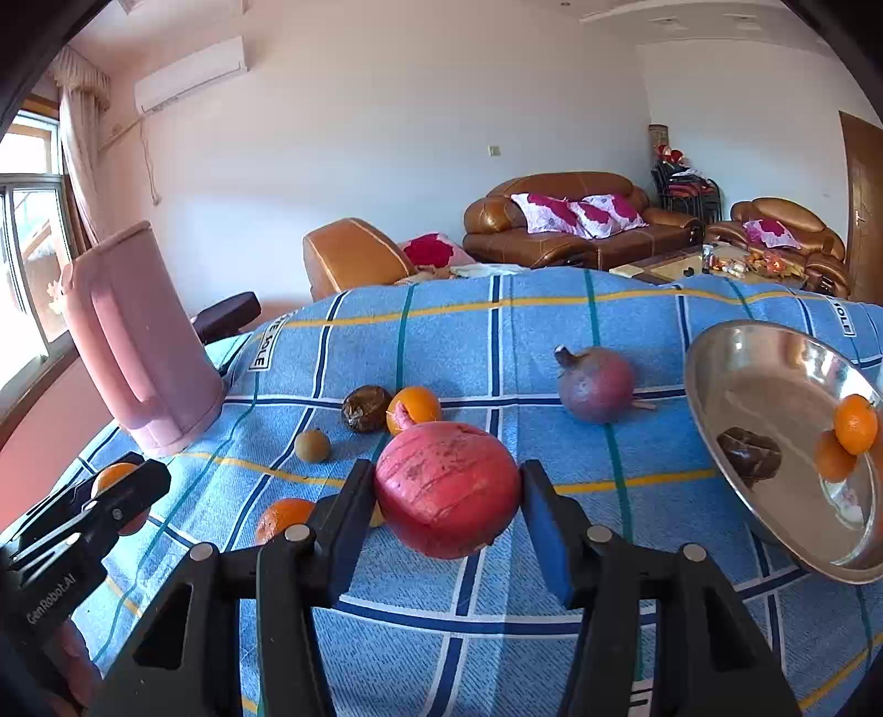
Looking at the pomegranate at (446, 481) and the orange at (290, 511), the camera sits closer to the pomegranate.
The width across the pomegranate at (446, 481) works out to 0.045 m.
